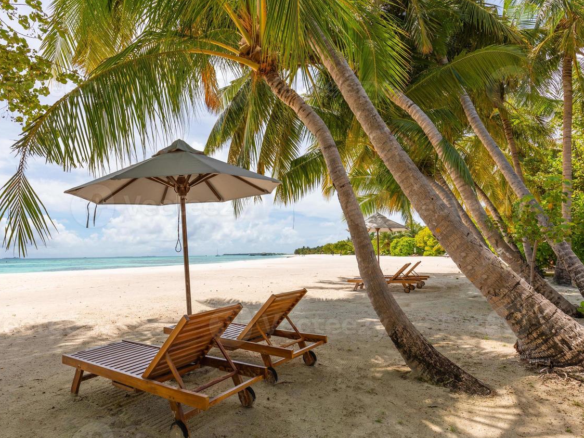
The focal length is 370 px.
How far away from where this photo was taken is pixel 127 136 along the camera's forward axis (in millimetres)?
4676

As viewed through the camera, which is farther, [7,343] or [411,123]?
[411,123]

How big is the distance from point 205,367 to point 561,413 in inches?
135

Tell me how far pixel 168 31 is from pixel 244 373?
4.19 m

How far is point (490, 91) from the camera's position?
9779 mm

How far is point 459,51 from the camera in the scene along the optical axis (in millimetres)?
9797

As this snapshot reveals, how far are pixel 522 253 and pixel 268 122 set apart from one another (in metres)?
8.96

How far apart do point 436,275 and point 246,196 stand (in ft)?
34.8

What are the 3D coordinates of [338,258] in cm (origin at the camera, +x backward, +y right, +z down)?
(-2970, 361, 315)

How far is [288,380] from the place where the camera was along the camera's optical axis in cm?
385

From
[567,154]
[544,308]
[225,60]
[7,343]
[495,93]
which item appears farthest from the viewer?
[495,93]

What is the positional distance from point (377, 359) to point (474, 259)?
1.73 m

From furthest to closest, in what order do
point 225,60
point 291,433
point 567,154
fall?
point 567,154 → point 225,60 → point 291,433

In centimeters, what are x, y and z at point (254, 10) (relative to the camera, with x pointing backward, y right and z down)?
(-285, -30, -162)

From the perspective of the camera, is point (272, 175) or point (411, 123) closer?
point (411, 123)

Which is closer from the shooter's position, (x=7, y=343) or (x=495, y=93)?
(x=7, y=343)

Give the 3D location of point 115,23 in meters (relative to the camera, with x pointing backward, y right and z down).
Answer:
(-5.09, -2.53, -2.79)

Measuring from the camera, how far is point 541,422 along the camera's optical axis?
3039mm

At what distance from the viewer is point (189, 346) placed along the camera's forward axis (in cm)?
304

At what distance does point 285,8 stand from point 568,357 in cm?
402

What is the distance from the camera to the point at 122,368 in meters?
3.06

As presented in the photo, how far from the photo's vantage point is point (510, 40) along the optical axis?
28.2ft

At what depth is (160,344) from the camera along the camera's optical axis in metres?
5.01
